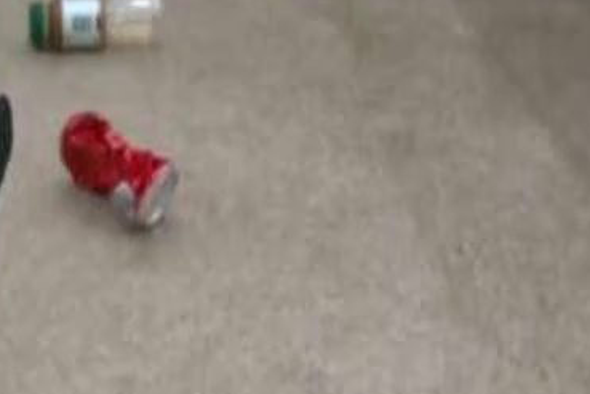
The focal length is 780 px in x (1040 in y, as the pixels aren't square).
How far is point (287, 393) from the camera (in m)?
0.61
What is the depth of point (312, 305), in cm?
68.8
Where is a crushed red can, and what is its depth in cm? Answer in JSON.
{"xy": [131, 176], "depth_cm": 72.5}
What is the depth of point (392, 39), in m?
1.12
